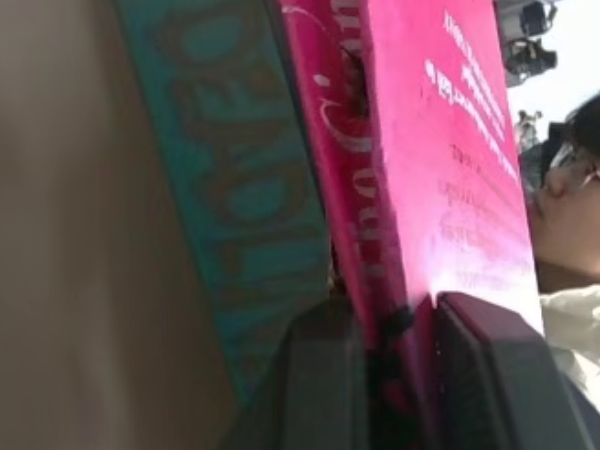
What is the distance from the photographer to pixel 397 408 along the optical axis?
0.273ft

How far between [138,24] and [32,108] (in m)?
0.051

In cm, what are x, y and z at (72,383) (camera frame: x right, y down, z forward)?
(-3.5, 2.5, 11.2)

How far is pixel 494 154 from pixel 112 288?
95 millimetres

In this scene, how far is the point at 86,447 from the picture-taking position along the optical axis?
0.110 metres

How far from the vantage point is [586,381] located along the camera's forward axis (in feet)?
2.508

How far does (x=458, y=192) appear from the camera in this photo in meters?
0.128

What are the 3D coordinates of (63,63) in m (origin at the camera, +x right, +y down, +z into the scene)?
(-0.044, -0.030, 0.136)

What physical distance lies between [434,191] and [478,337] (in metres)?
0.032

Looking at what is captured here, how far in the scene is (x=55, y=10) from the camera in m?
0.139

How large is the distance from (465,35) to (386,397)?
0.104m

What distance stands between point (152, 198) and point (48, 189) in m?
0.033

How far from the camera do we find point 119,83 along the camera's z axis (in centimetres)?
15.4

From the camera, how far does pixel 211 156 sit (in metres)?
0.164

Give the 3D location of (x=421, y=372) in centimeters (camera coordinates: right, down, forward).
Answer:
(1.4, 1.7, 8.3)

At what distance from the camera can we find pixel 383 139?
0.083 m

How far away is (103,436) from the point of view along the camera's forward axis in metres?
0.114
